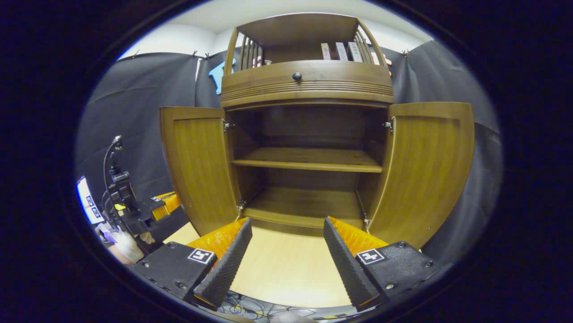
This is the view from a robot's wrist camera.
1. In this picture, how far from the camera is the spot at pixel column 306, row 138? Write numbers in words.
seventy-five centimetres
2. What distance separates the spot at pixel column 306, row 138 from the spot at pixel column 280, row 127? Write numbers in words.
sixteen centimetres
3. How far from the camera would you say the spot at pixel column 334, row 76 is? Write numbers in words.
thirty-two centimetres
